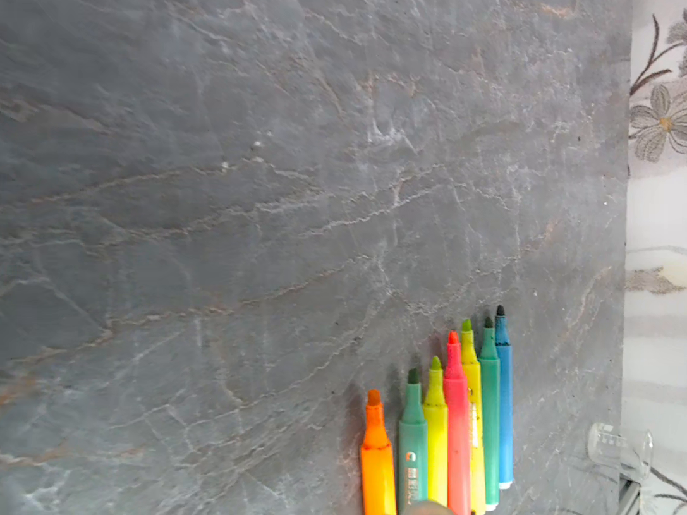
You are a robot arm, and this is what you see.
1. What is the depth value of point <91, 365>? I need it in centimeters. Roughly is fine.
14
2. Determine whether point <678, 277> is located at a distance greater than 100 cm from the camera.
No
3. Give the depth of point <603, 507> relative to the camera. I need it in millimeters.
455
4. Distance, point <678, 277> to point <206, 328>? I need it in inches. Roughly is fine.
25
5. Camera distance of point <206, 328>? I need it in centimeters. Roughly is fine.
16
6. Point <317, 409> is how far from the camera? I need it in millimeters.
189
